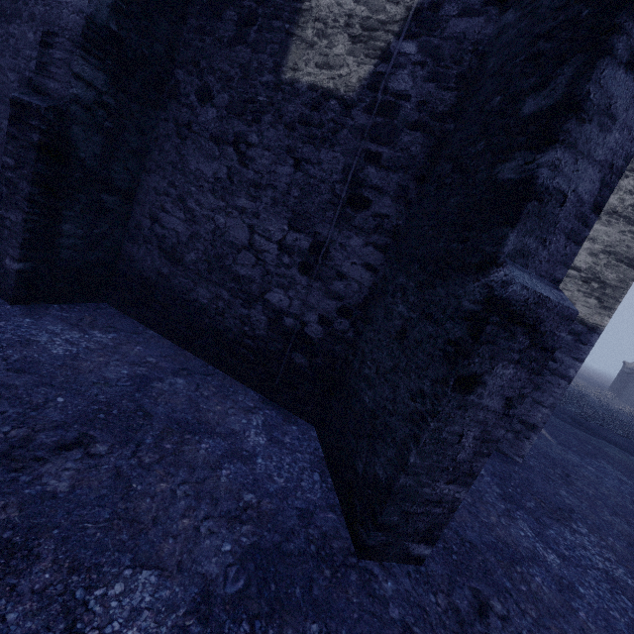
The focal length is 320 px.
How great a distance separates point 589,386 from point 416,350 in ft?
117

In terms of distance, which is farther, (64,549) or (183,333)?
(183,333)

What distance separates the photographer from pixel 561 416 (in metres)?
10.6

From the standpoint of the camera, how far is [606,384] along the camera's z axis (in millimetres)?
44688

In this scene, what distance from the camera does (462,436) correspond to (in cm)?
221

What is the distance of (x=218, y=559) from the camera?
2004 mm

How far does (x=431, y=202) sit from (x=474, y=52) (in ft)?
5.12

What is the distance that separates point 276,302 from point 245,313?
483 mm

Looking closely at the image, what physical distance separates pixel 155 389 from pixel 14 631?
2.12 meters

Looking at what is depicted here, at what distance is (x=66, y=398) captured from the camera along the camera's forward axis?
9.10 feet

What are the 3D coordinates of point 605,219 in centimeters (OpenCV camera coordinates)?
(434, -147, 477)

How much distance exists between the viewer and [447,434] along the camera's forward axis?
7.16 feet

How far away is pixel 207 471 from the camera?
2.63 meters

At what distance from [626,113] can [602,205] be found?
1.73 feet

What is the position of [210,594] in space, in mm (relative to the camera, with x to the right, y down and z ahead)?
(-606, 1582, 1805)

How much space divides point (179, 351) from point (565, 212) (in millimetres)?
4388

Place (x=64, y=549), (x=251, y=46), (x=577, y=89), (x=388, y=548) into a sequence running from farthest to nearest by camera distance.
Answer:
(x=251, y=46), (x=388, y=548), (x=577, y=89), (x=64, y=549)

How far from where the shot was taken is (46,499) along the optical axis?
76.3 inches

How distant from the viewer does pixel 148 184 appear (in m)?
4.52

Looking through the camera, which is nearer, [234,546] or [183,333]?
[234,546]

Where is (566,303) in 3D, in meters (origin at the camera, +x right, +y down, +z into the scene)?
(1.63, -0.09, 2.07)

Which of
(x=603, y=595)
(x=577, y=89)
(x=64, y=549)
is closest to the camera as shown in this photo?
(x=64, y=549)

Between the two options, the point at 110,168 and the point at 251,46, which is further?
the point at 110,168
